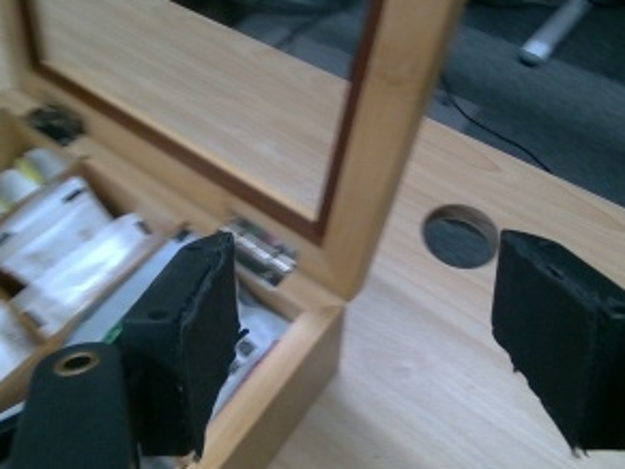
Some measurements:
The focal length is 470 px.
From where this photo was taken, how far away is pixel (237, 3) in m? A rough figure will do. Return JSON.
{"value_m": 1.6}
What's the depth to pixel (202, 248) in m? A rough figure will do. Return JSON.
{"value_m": 0.1}
Which is farther away in this picture, pixel (490, 130) or pixel (561, 231)? Return JSON.
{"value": "pixel (490, 130)"}
Measure how far pixel (67, 235) and pixel (546, 29) are from each other. [m] A rough figure will do. Return JSON.
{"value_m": 1.7}
Please report the distance between the lens and pixel (596, 121). [m] A rough figure will do. Return JSON.
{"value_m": 1.3}
Can you tell if pixel (546, 29) is more than 2 m away from the camera? Return JSON.
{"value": false}
How far away does pixel (67, 235) sit from the point where this was shot in m? A rough figure will do. Return JSON.
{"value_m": 0.2}
